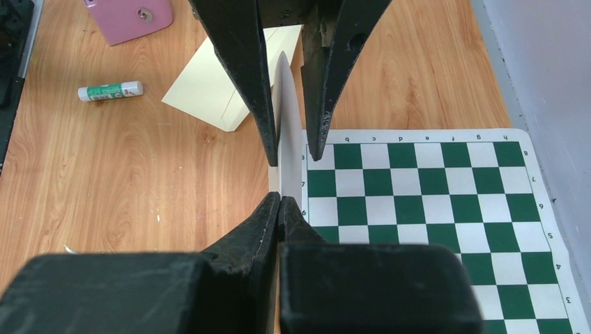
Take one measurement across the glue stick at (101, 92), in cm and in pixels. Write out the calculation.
Real span: about 8.7 cm
Opposite edges: (78, 95), (142, 87)
Apparent span = sqrt((142 - 78)^2 + (95 - 87)^2) = 64 px
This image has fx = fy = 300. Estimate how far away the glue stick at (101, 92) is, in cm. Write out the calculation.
Distance from the camera = focal length * real span / apparent span = 300 * 8.7 / 64 = 40.8 cm
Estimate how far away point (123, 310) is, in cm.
3.0
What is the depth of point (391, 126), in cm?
42.1
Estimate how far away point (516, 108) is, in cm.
43.7
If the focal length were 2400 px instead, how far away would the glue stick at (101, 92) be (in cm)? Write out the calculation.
Distance from the camera = focal length * real span / apparent span = 2400 * 8.7 / 64 = 326.2 cm
